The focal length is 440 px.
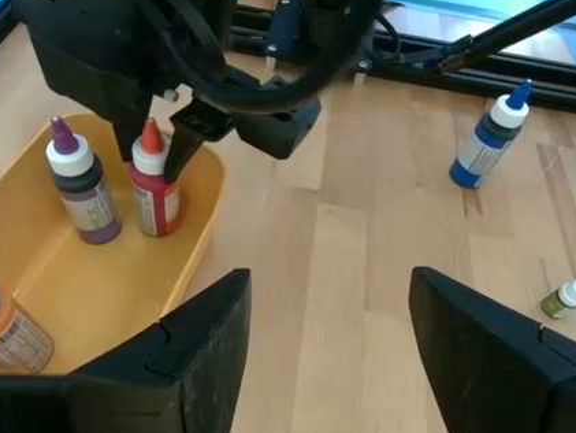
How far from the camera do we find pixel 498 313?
0.260ft

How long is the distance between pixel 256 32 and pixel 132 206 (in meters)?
0.29

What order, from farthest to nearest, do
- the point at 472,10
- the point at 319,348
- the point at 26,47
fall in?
the point at 472,10 > the point at 26,47 > the point at 319,348

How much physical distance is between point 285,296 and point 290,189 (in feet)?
0.36

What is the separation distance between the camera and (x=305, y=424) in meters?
0.30

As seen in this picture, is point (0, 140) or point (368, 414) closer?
point (368, 414)

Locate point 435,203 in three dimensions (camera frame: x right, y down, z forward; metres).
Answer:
(0.143, -0.013, 0.433)

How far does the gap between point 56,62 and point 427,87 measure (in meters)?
0.45

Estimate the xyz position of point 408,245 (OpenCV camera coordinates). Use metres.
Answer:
(0.107, 0.026, 0.400)

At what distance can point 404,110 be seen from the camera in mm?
509

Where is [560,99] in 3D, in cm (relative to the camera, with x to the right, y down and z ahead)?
(33.0, -14.2, 53.8)

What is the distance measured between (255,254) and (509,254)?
0.23 m

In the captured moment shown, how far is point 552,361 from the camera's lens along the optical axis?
6.3 centimetres

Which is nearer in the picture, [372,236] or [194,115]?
[194,115]

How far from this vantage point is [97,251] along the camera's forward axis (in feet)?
1.16

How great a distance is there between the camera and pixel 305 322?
1.133 ft

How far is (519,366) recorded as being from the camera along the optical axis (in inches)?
2.52

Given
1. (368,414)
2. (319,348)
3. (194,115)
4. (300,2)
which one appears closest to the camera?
(194,115)

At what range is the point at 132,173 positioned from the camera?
1.001ft

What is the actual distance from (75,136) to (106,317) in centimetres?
13.3

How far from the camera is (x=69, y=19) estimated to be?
0.637 feet

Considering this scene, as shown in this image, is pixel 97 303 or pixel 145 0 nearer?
pixel 145 0

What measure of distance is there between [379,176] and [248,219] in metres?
0.14
